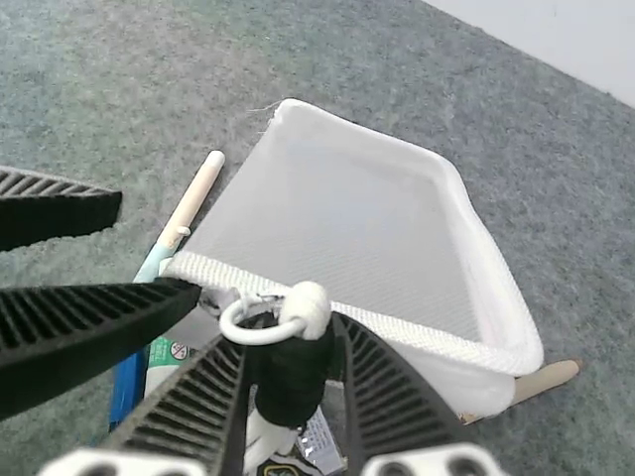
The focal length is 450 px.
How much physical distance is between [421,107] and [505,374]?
254mm

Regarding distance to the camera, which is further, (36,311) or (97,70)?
(97,70)

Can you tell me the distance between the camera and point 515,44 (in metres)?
0.41

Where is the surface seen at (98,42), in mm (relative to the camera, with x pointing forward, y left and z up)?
(370, 188, 162)

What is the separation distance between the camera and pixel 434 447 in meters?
0.08

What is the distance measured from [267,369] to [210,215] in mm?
185

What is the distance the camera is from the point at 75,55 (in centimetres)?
36.0

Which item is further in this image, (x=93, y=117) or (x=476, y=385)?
(x=93, y=117)

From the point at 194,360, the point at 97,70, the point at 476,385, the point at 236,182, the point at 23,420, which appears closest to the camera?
the point at 194,360

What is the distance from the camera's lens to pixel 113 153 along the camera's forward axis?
0.31 metres

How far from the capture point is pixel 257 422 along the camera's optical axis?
123 millimetres

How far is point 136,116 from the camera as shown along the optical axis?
33.0cm

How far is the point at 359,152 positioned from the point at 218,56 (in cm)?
15.3

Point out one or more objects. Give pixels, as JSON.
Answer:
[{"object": "white ring", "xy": [255, 319]}]

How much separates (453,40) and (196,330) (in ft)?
1.22

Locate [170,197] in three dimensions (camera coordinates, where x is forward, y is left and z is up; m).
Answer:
(0.294, 0.103, 0.027)

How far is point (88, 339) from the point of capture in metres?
0.10

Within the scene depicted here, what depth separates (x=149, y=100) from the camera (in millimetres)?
340
